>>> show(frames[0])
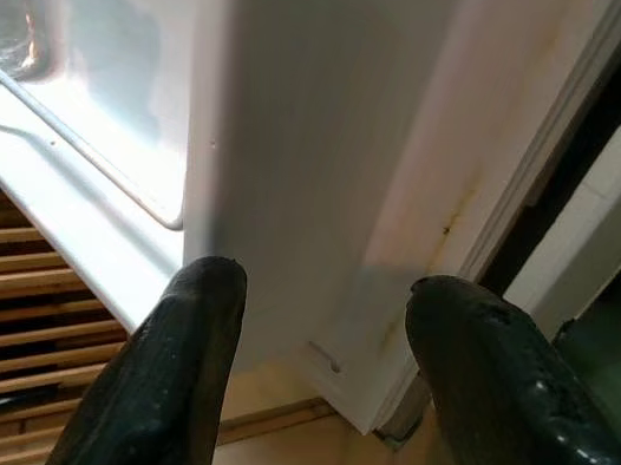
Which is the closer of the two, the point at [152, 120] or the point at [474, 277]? the point at [474, 277]
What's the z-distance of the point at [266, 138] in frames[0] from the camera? 0.099 metres
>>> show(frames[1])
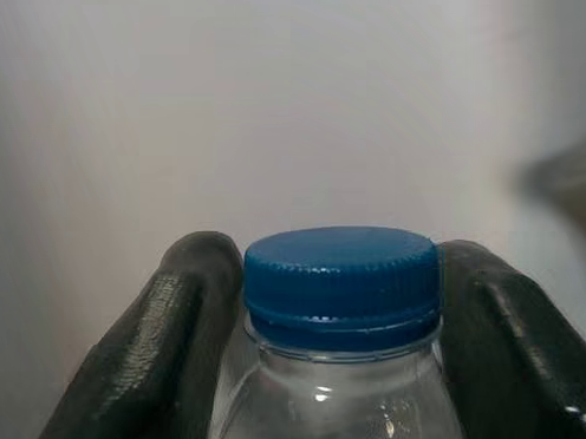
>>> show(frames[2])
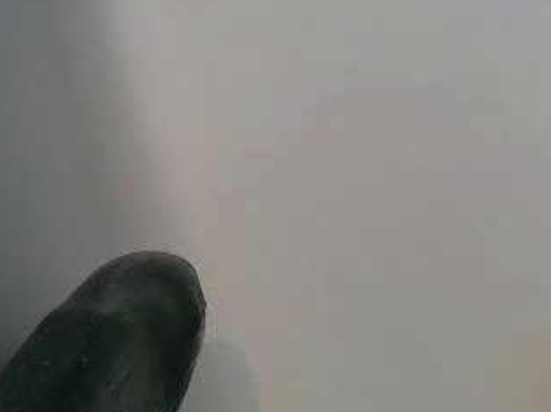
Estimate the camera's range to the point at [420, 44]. 0.136 metres
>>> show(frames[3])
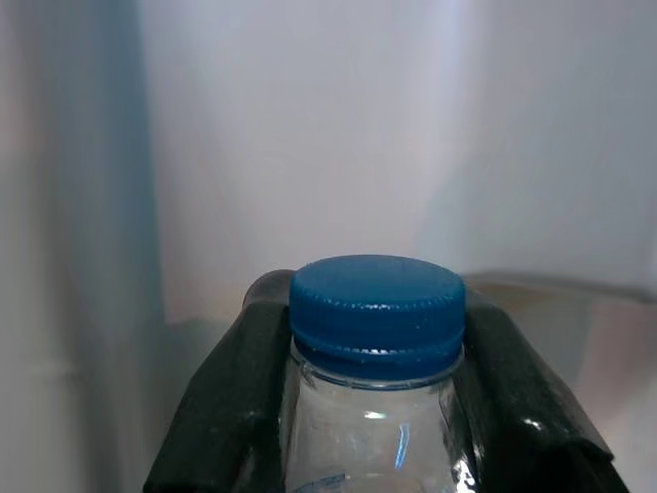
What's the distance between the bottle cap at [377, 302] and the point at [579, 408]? 0.033 metres
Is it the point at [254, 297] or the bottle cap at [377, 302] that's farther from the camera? the point at [254, 297]
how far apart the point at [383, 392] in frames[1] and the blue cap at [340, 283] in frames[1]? 0.020 metres
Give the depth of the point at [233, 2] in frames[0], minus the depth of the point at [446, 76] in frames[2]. -0.057 metres
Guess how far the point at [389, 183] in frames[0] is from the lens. 0.138 metres
